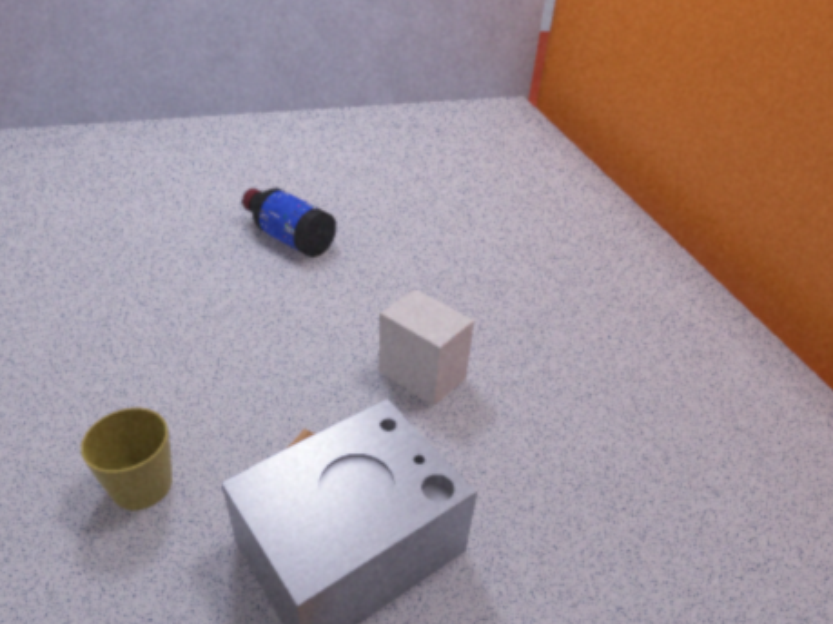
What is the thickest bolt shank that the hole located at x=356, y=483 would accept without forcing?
About 5.1 cm

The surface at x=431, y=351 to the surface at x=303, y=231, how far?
About 25.4 cm

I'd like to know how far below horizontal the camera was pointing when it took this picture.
About 38 degrees

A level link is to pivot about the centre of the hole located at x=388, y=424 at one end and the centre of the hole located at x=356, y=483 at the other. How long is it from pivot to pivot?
About 5.6 cm

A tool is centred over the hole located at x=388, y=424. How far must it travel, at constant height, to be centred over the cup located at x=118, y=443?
About 19.2 cm

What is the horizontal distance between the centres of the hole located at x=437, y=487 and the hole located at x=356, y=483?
About 5.4 cm

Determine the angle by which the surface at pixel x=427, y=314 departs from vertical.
About 90 degrees

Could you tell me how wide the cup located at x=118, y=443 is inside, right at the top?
About 5.7 cm

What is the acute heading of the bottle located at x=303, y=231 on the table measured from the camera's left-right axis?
About 39 degrees

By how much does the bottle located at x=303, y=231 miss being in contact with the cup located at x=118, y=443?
About 29.5 cm

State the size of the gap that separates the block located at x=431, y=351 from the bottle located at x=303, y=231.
About 18.4 cm

